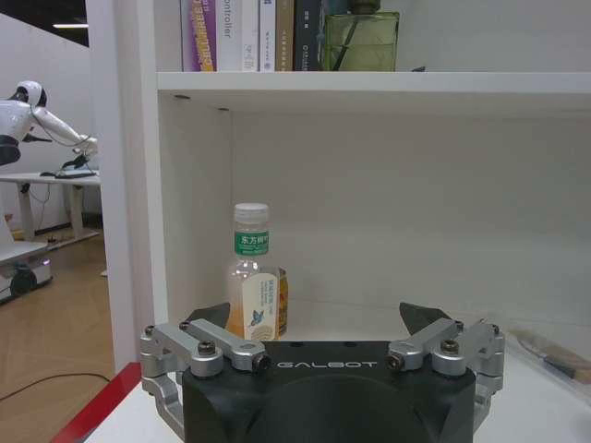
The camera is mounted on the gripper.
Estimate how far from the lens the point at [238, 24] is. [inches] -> 16.1 in
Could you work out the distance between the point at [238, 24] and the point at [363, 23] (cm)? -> 15.1 cm
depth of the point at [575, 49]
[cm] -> 51.7 cm
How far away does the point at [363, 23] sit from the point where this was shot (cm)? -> 44.0 cm
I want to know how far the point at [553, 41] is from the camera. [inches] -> 20.4 in
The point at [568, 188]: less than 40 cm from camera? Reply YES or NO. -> NO
